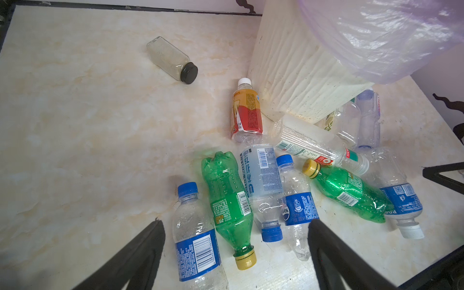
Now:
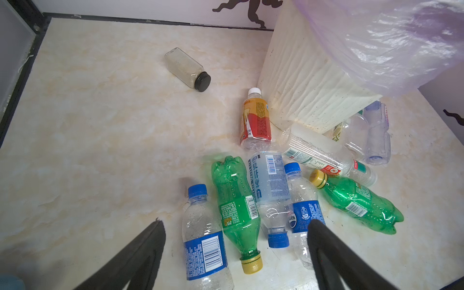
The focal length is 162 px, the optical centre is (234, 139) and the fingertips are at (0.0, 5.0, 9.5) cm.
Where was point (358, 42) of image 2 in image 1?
[351, 26]
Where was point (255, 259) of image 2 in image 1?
[248, 255]
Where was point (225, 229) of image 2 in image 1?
[217, 227]
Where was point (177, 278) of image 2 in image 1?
[171, 278]
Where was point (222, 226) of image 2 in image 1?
[215, 224]
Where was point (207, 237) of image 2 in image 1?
[198, 237]
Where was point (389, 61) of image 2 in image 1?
[383, 46]
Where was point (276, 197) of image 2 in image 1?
[268, 191]
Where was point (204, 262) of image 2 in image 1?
[196, 262]
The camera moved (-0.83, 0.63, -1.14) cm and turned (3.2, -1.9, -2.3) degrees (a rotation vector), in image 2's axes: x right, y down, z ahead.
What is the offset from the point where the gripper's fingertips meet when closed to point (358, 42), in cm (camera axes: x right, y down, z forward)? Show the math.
Match in image 1: (351, 26)
Lens distortion: small
Without the rotation = (351, 26) rotated by (-3.2, 1.9, 2.3) degrees = (359, 41)
Disparity in x = 359 - 358 = 1 px, too small to triangulate
Estimated depth ~ 17.1 cm
Right of the camera ~ 13.2 cm
Down from the camera ~ -9.6 cm
Offset = (right, down, depth) - fingertips = (13.2, -9.6, 17.1) - (0.0, 5.0, 9.5) = (13.2, -14.6, 7.6) cm
Between the fingers? no
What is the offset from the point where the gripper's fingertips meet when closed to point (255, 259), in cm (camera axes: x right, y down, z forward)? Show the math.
Match in image 1: (248, 255)
Lens distortion: small
Without the rotation = (248, 255) rotated by (-3.2, 1.9, 2.3) degrees = (249, 270)
Disparity in y = 270 - 259 = 11 px
Pixels from centre = 270 - 139 = 131 px
Depth = (focal length * move down - pixels from centre * move ahead) / disparity = (162 * 0.63 - 131 * (-1.14)) / 11 = (102.06 - (-149.34)) / 11 = 251.4 / 11 = 22.9 cm
Right of the camera ~ 3.0 cm
Down from the camera ~ 16.0 cm
Offset = (right, down, depth) - fingertips = (3.0, 16.0, 22.9) - (0.0, 5.0, 9.5) = (3.0, 11.0, 13.4) cm
Between the fingers? no
